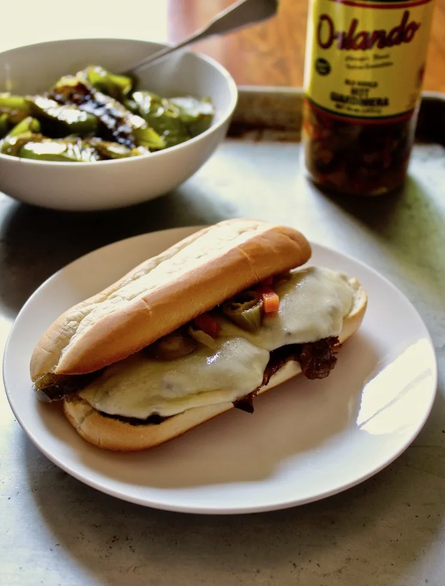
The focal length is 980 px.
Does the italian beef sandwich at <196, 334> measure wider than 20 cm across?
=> No.
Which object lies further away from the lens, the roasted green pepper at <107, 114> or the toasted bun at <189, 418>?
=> The roasted green pepper.
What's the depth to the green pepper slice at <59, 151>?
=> 64.2 cm.
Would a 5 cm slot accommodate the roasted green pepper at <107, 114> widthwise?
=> Yes.
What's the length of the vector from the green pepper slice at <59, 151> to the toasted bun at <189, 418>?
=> 22.4 cm.
